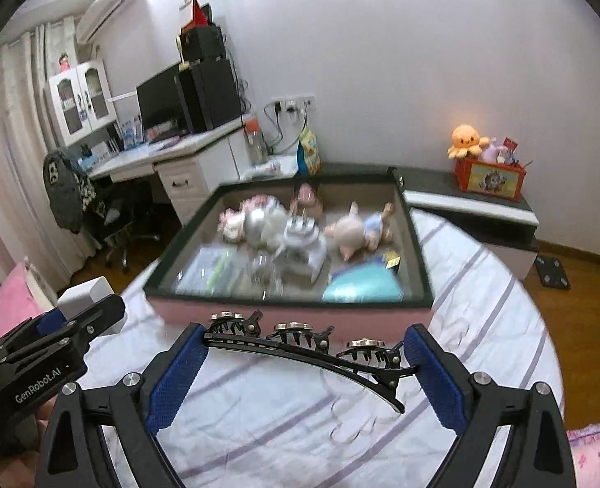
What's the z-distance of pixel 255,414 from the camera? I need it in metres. 0.171
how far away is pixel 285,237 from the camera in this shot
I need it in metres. 0.268
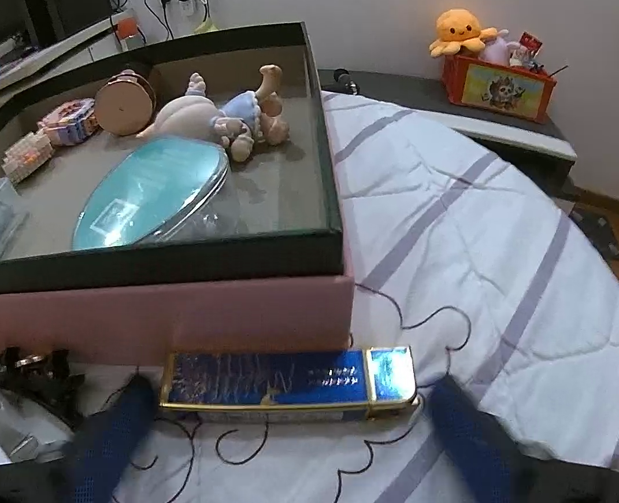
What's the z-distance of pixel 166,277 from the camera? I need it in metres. 0.081
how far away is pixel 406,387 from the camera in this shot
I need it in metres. 0.098
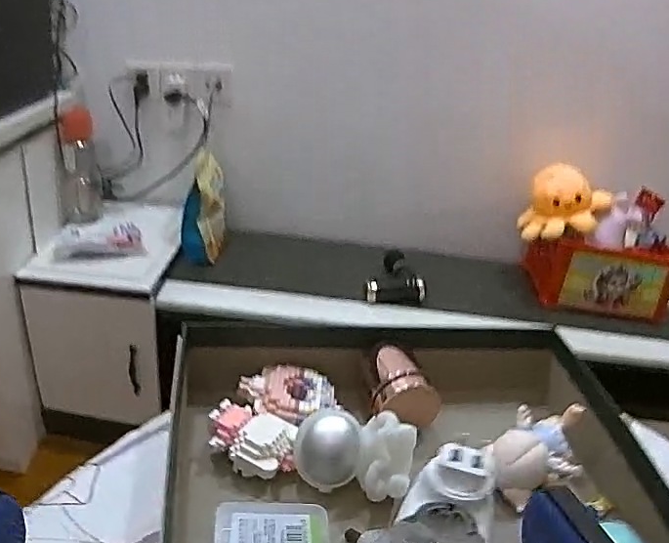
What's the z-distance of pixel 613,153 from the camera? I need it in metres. 1.329
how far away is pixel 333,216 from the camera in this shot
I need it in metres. 1.423
